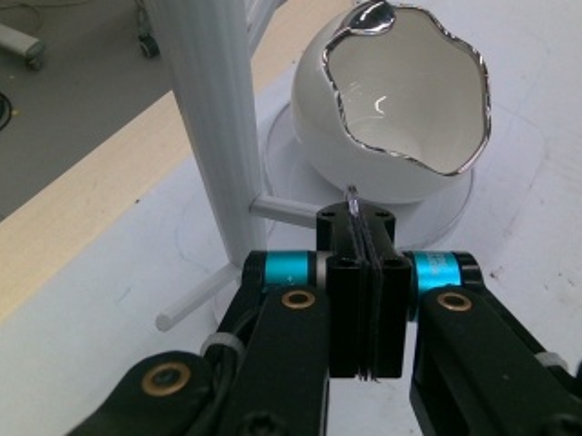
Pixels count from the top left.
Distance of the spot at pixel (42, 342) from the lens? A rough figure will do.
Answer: 25 cm
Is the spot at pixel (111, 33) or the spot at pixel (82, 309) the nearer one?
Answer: the spot at pixel (82, 309)
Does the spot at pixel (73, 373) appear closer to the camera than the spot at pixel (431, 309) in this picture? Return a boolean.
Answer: false
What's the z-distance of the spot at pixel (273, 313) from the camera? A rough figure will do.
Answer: 7 cm
